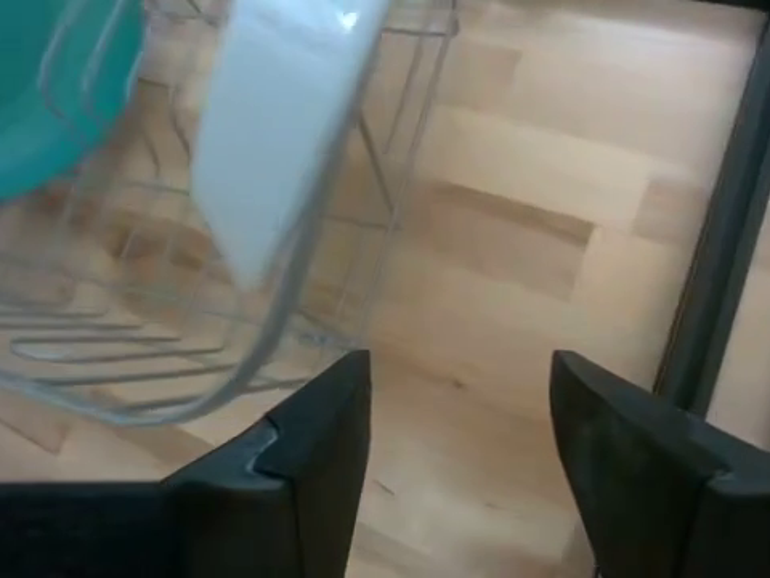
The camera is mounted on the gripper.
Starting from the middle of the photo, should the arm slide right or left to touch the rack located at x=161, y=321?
left
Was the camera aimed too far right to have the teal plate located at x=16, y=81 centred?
yes
